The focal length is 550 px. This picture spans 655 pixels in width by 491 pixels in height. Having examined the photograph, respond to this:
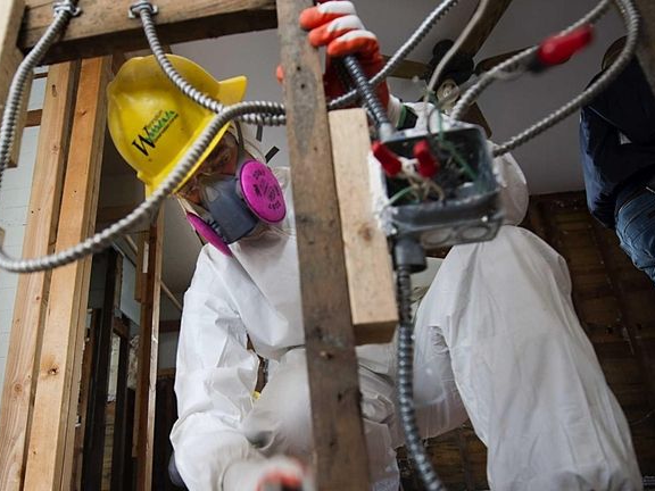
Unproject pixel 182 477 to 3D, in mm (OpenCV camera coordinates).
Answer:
(-299, 479, 1115)

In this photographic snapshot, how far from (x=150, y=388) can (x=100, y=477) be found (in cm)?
106

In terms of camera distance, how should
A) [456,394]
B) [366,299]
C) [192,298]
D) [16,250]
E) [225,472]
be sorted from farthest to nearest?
1. [16,250]
2. [192,298]
3. [456,394]
4. [225,472]
5. [366,299]

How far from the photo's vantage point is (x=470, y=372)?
929mm

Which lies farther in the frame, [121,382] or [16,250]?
[121,382]

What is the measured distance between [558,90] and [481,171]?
320 cm

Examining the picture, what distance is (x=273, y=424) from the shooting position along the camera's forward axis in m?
1.11

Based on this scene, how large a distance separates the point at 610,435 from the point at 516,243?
36 cm

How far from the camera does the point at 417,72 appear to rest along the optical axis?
280 centimetres

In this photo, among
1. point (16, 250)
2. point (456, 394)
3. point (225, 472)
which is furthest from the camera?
point (16, 250)

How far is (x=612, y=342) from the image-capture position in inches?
161

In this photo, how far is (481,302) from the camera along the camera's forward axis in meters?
0.96

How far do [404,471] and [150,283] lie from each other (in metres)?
2.20

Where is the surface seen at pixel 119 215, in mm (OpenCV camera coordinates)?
(-1160, -168, 3006)

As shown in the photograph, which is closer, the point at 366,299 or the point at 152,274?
the point at 366,299

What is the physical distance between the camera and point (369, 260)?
1.72 feet

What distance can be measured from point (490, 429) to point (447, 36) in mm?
2546

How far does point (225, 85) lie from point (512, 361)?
884 mm

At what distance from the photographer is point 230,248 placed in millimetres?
1368

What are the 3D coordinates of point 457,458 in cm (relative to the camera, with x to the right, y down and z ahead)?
(92, 151, 395)

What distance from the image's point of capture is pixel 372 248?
0.53m

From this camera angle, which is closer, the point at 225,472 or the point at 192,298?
the point at 225,472

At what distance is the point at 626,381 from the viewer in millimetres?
3988
